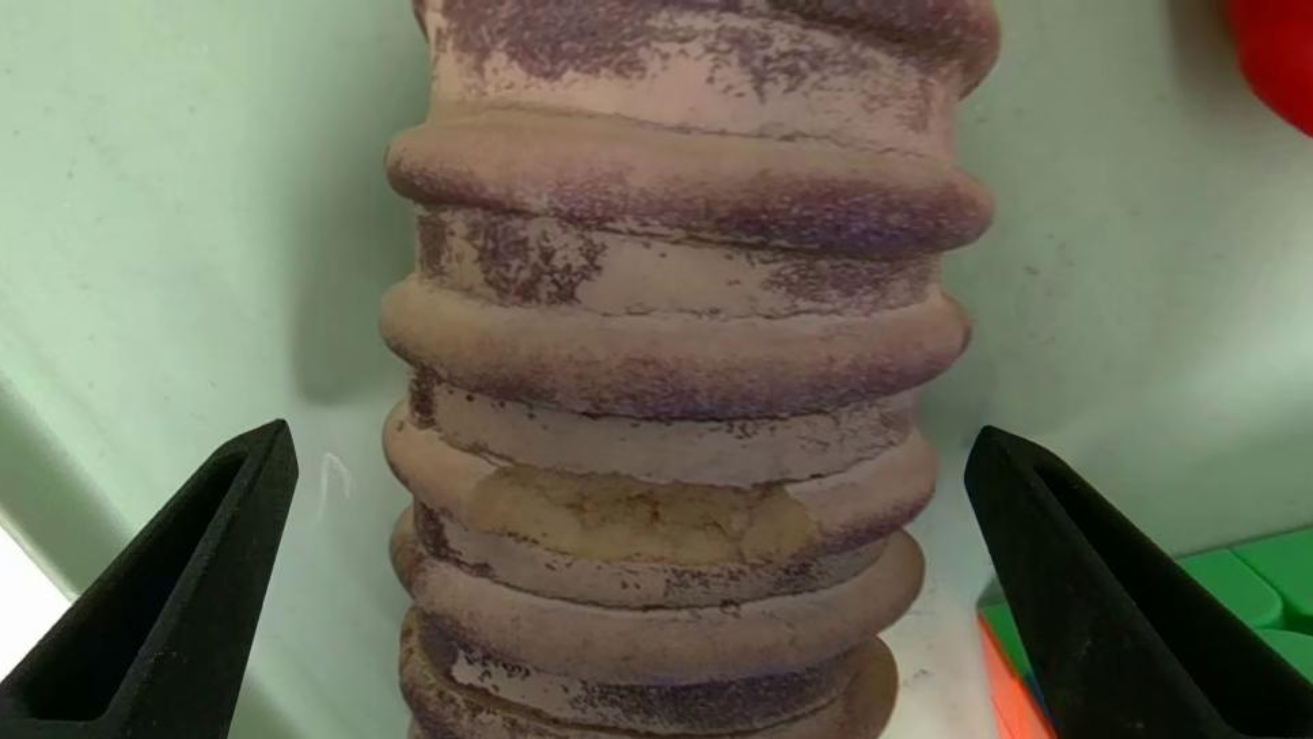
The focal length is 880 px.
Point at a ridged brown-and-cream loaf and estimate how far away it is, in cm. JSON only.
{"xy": [667, 340], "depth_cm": 7.8}
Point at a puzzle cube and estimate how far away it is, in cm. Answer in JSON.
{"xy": [1304, 599], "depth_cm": 11.8}
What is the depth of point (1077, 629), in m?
0.09
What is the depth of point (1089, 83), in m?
0.11
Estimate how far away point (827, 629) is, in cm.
9.6
